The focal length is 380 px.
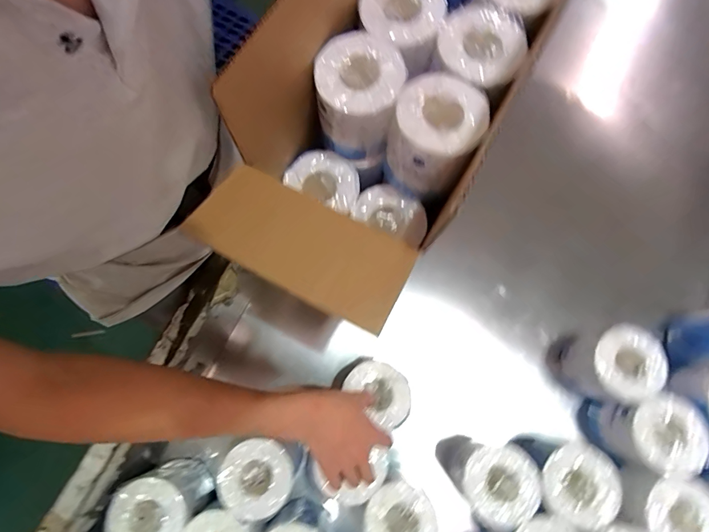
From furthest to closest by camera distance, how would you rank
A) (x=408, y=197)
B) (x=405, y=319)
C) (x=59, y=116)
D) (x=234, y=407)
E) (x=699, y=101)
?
(x=699, y=101) → (x=405, y=319) → (x=408, y=197) → (x=234, y=407) → (x=59, y=116)

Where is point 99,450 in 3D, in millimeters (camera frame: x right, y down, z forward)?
(-309, 223, 464)

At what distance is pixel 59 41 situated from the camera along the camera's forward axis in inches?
7.02

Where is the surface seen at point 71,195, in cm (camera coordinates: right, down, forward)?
(-17.9, -4.5, 24.2)

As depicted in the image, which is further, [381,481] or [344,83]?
[381,481]

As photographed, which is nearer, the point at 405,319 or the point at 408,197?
the point at 408,197

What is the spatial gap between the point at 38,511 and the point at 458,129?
169.1 cm

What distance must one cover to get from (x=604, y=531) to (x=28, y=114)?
2.283 feet

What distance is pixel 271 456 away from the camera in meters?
0.510

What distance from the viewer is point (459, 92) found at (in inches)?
15.65

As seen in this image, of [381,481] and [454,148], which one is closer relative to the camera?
[454,148]

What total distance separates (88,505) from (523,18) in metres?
0.760

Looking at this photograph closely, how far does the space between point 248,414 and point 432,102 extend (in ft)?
1.195

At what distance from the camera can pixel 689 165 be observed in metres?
1.003

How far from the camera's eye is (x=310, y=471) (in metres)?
0.579

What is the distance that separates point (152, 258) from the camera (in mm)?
442

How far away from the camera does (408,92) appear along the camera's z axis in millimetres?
397

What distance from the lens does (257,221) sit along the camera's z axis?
1.150 ft

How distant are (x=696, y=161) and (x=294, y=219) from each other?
115.5cm

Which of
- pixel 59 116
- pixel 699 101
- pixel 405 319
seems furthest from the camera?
pixel 699 101

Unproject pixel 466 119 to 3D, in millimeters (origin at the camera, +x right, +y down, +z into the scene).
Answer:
(115, -150, 392)

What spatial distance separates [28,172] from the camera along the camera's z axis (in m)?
0.208

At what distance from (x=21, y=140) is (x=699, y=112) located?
1.302 meters
